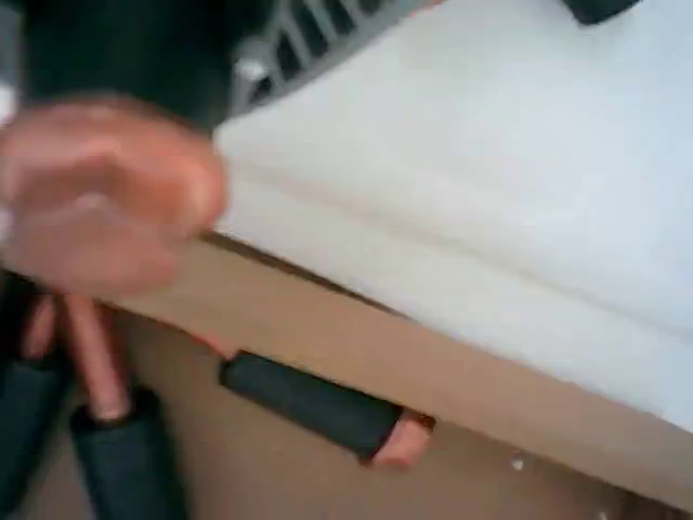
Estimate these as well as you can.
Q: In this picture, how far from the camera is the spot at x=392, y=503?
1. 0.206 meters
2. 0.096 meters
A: 1
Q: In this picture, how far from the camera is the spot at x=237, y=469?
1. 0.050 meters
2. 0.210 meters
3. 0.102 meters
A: 2
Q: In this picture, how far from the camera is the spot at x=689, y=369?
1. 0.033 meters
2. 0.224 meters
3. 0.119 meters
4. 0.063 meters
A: 2
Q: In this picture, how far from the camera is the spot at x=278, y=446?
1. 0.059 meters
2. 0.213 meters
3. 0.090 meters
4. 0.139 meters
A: 2
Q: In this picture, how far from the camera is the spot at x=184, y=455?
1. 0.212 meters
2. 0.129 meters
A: 1
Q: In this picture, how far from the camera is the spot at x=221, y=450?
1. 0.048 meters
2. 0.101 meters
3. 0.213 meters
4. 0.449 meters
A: 3
